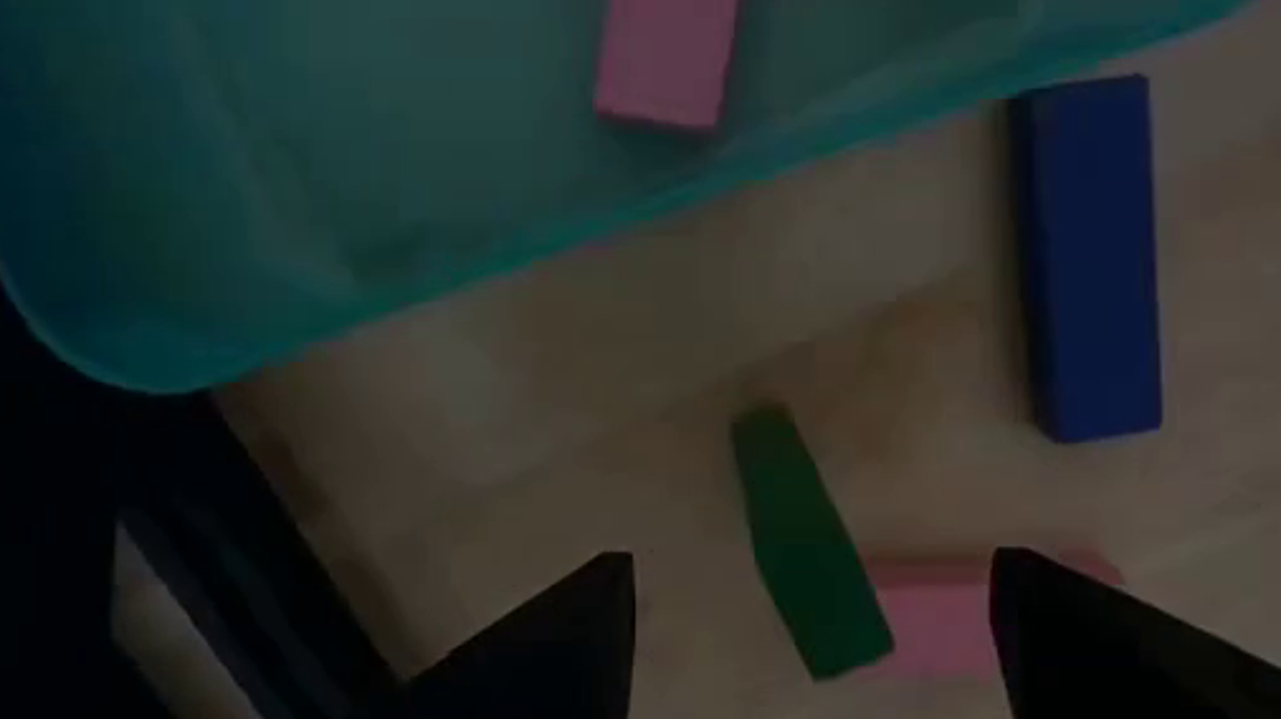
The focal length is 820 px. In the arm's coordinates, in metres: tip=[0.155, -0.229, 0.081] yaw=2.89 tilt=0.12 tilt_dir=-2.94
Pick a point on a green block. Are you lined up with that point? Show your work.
Green block: pixel (811, 563)
Going straight down, the gripper lands at: (761, 450)
Error right in the picture ~ 0.003 m
Error up in the picture ~ -0.007 m
Picture right, in the arm's axes = (cos(yaw), sin(yaw)) = (cos(2.89), sin(2.89)) = (-0.969, 0.249)
Picture up, in the arm's axes = (-sin(yaw), cos(yaw)) = (-0.249, -0.969)
Move = error right * picture right + error up * picture up = 0.003 * (-0.969, 0.249) + (-0.007) * (-0.249, -0.969) = (-0.001, 0.008) m
Target = tip + move = (0.155, -0.229) + (-0.001, 0.008) = (0.154, -0.221) m
Length of the move = sqrt((-0.001)**2 + 0.008**2) = 0.008 m
Lined up (within 0.02 m)? 0.008 < 0.02, so yes
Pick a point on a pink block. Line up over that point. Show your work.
Pink block: pixel (651, 69)
Going straight down, the gripper lands at: (761, 450)
Error right in the picture ~ -0.019 m
Error up in the picture ~ 0.071 m
Picture right, in the arm's axes = (cos(yaw), sin(yaw)) = (cos(2.89), sin(2.89)) = (-0.969, 0.249)
Picture up, in the arm's axes = (-sin(yaw), cos(yaw)) = (-0.249, -0.969)
Move = error right * picture right + error up * picture up = -0.019 * (-0.969, 0.249) + 0.071 * (-0.249, -0.969) = (0.001, -0.074) m
Target = tip + move = (0.155, -0.229) + (0.001, -0.074) = (0.156, -0.303) m
Length of the move = sqrt(0.001**2 + (-0.074)**2) = 0.074 m
Lined up already (within 0.02 m)? 0.074 >= 0.02, so no
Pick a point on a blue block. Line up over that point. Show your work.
Blue block: pixel (1079, 125)
Going straight down, the gripper lands at: (761, 450)
Error right in the picture ~ 0.065 m
Error up in the picture ~ 0.062 m
Picture right, in the arm's axes = (cos(yaw), sin(yaw)) = (cos(2.89), sin(2.89)) = (-0.969, 0.249)
Picture up, in the arm's axes = (-sin(yaw), cos(yaw)) = (-0.249, -0.969)
Move = error right * picture right + error up * picture up = 0.065 * (-0.969, 0.249) + 0.062 * (-0.249, -0.969) = (-0.078, -0.044) m
Target = tip + move = (0.155, -0.229) + (-0.078, -0.044) = (0.077, -0.273) m
Length of the move = sqrt((-0.078)**2 + (-0.044)**2) = 0.090 m
Lined up already (within 0.02 m)? 0.090 >= 0.02, so no
